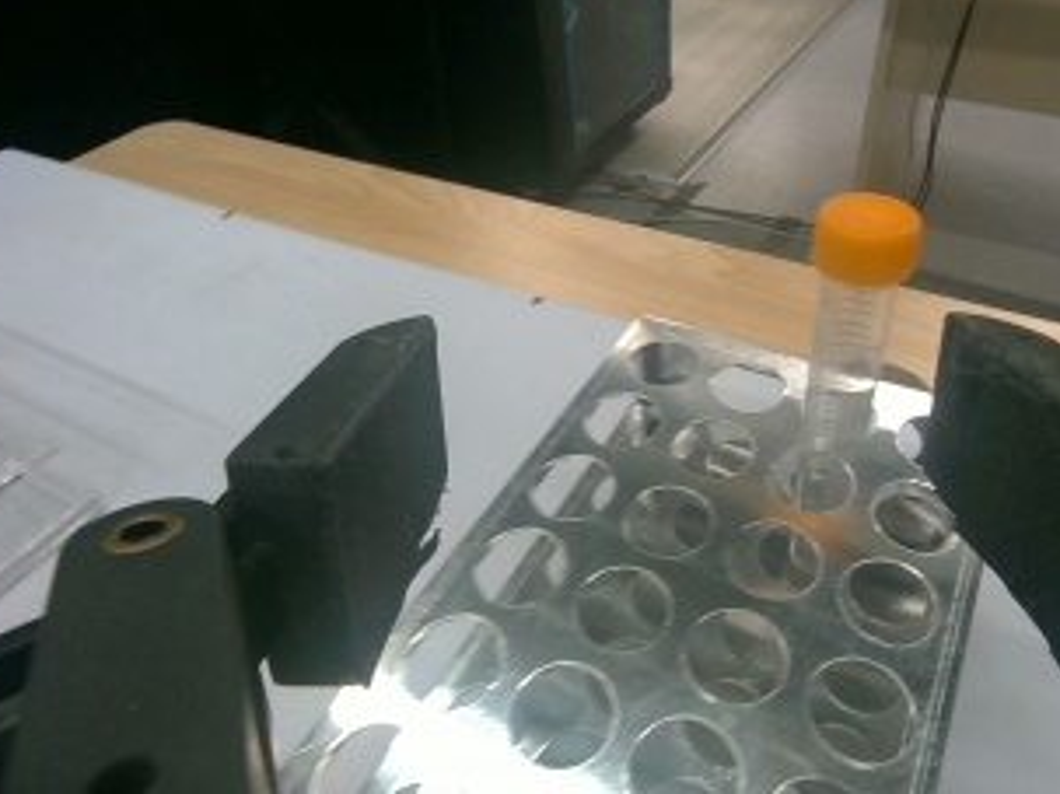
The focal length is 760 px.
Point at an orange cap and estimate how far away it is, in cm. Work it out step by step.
Pixel: (865, 229)
Endpoints: (813, 239), (918, 239)
Size in pixels = 918 - 813 = 105 px
Actual size ≈ 2.0 cm
Depth = focal length × actual size / size in pixels = 760 × 2.0 / 105 = 14.5 cm
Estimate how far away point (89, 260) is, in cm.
38.5
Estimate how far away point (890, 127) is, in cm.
141.7
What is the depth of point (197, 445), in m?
0.288
